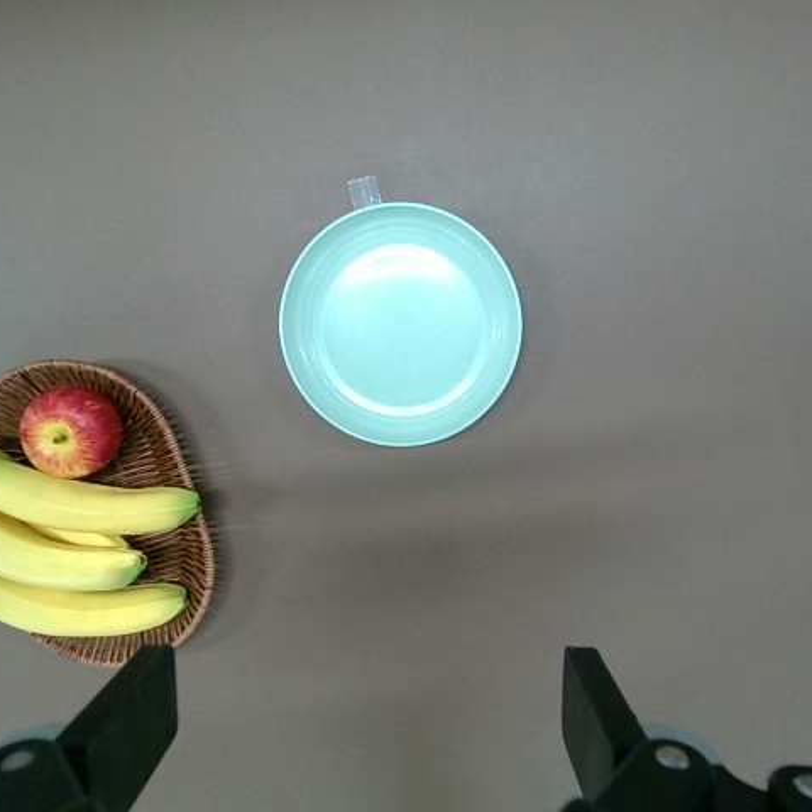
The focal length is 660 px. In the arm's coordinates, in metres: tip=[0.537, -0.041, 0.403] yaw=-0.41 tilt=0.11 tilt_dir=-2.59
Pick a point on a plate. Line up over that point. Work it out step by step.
Plate: at (403, 323)
Where the gripper would land: (430, 403)
Offset right in the picture ≈ -0.022 m
Offset up in the picture ≈ 0.067 m
Picture right, in the arm's axes = (cos(yaw), sin(yaw)) = (cos(-0.41), sin(-0.41)) = (0.917, -0.399)
Picture up, in the arm's axes = (-sin(yaw), cos(yaw)) = (0.399, 0.917)
Move = offset right · picture right + offset up · picture up = -0.022 · (0.917, -0.399) + 0.067 · (0.399, 0.917) = (0.007, 0.070) m
New position = tip + move = (0.537, -0.041) + (0.007, 0.070) = (0.544, 0.029) m
Distance to move = √(0.007² + 0.070²) = 0.070 m
Already lined up (within 0.02 m)? 0.070 ≥ 0.02, so no
